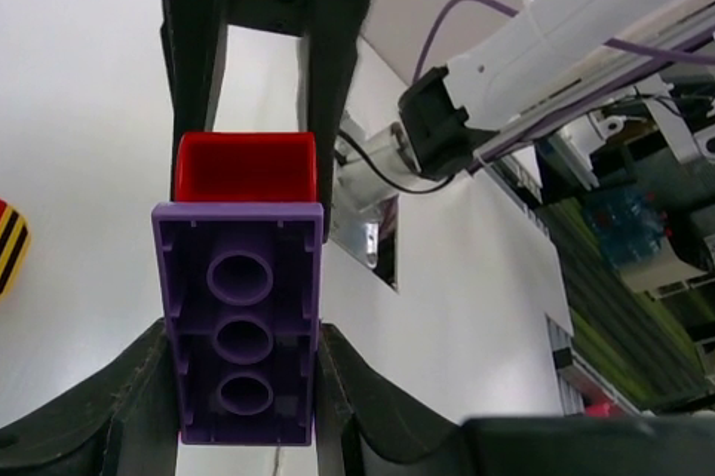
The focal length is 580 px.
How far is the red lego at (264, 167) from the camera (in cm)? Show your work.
Real size ~ 3.1 cm
Edge pixels: (177, 167), (315, 167)
Apparent size = 315 - 177 = 138 px
Depth = focal length * real size / apparent size = 580 * 3.1 / 138 = 13.0 cm
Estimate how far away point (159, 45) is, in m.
0.514
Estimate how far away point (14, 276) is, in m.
0.304
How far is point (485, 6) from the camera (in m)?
0.774
